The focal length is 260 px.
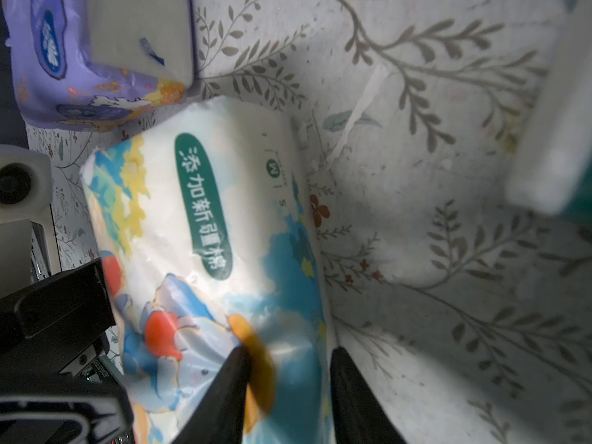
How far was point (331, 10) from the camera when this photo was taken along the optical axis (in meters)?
0.100

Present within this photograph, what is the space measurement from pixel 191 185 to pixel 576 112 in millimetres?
114

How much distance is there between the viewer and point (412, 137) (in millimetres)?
91

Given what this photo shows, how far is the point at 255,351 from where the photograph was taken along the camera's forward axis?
92 millimetres

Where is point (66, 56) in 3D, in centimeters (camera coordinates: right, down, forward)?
(-10.1, -6.7, 10.9)

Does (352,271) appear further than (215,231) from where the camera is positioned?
Yes

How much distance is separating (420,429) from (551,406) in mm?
45

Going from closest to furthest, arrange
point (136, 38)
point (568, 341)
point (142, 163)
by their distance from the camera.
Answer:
point (568, 341)
point (142, 163)
point (136, 38)

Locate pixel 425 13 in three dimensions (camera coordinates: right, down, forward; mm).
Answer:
(42, -64, 83)

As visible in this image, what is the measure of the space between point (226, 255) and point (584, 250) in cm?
10.6

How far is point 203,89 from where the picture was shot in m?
0.150

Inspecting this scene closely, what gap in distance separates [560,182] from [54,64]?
0.202 meters

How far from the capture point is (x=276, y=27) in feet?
0.378

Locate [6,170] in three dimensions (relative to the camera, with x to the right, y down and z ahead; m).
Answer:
(-0.134, -0.022, 0.115)

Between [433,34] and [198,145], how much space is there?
8.5cm

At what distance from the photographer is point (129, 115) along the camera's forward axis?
0.175 m

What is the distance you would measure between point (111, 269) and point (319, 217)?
10.1 centimetres

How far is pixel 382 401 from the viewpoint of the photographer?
0.374 feet

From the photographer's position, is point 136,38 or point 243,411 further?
point 136,38

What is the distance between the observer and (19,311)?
120 mm

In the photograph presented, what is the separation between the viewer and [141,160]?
0.320ft

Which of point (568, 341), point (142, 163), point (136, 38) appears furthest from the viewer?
point (136, 38)
